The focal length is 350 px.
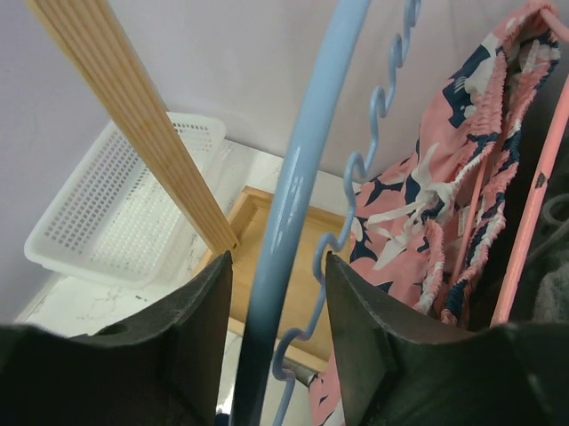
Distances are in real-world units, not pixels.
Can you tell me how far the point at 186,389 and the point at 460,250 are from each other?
163 millimetres

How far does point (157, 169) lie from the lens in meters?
0.37

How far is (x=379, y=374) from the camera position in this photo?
0.07 m

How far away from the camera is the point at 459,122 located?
0.26m

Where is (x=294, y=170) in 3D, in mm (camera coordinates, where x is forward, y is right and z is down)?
(111, 4, -14)

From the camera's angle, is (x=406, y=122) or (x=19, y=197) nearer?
(x=406, y=122)

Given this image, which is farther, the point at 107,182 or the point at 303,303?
the point at 107,182

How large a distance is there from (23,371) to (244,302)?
1.828 ft

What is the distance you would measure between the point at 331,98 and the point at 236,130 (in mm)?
651

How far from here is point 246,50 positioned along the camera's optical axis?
1.771 ft

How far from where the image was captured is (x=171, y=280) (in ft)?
2.04

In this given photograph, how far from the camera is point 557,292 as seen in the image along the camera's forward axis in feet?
0.37

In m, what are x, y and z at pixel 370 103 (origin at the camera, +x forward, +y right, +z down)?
(0.508, 0.128, -0.162)

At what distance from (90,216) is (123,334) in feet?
2.28

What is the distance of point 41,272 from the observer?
0.68 meters

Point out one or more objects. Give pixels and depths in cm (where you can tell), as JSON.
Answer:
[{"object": "hanger", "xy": [298, 178]}, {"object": "rack", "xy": [133, 106], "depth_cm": 31.4}, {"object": "basket", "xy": [116, 213], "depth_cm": 71.6}]

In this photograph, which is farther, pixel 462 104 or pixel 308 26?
pixel 308 26

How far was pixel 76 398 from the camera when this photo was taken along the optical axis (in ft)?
0.14
